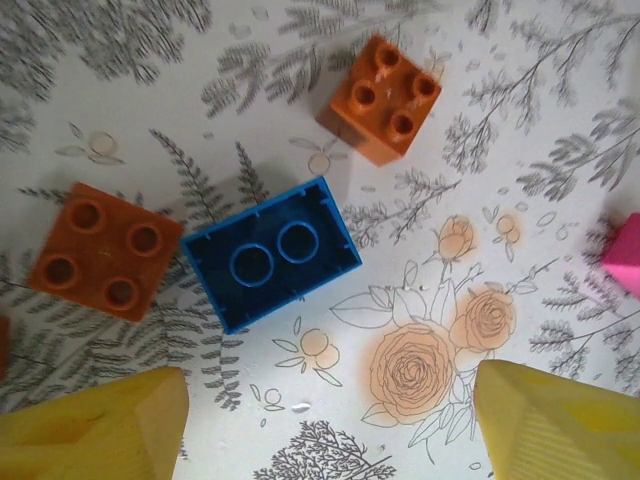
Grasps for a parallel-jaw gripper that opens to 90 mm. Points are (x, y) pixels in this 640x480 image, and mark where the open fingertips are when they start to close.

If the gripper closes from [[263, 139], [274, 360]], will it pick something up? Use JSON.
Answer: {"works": true}

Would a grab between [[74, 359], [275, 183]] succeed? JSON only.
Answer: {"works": false, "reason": "finger_hits_object"}

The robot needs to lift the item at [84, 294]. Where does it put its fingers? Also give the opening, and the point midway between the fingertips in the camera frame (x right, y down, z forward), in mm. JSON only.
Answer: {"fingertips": [[206, 181], [215, 358]], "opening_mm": 59, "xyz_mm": [-38, 10, 130]}

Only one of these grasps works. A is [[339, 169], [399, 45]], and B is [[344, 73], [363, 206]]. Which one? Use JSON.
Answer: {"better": "A", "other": "finger_hits_object"}

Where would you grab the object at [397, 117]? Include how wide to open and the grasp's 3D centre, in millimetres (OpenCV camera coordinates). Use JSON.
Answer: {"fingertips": [[313, 63], [427, 149]], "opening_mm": 54, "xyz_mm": [19, -50, 146]}

